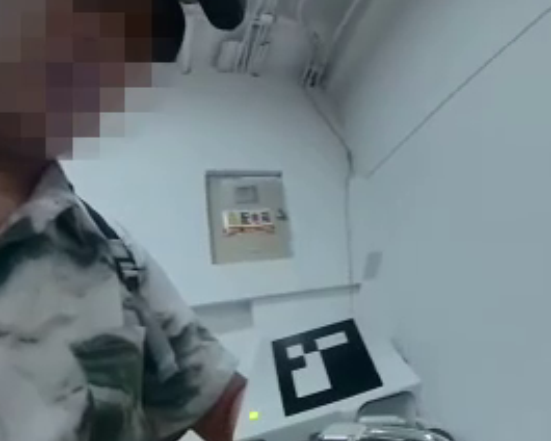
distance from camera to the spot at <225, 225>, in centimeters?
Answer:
193.1 cm
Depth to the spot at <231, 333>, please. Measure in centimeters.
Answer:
178.1 cm
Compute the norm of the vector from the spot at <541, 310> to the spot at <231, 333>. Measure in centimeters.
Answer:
157.7 cm
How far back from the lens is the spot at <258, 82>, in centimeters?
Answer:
240.8 cm
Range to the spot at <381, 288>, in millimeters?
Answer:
1820 mm
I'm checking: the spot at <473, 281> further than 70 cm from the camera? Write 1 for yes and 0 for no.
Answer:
1
